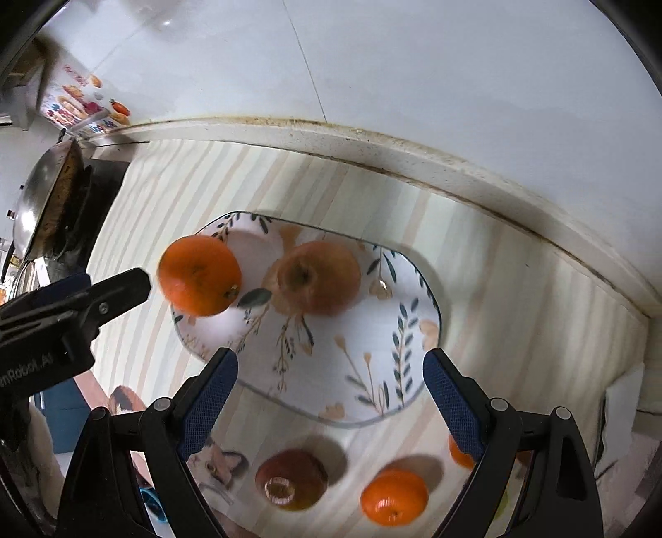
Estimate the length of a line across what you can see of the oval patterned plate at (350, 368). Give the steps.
Physical size: about 15.4 cm
Opposite edges: (280, 403), (336, 233)
Size in pixels = sqrt((336 - 280)^2 + (403 - 233)^2) = 179 px
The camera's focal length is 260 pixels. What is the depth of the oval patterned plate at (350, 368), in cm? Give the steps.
Distance = focal length * physical size / size in pixels = 260 * 15.4 / 179 = 22.4 cm
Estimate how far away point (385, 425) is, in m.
0.20
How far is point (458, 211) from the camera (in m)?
0.23
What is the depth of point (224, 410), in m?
0.23
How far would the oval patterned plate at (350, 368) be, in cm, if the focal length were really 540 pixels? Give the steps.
Distance = focal length * physical size / size in pixels = 540 * 15.4 / 179 = 46.5 cm
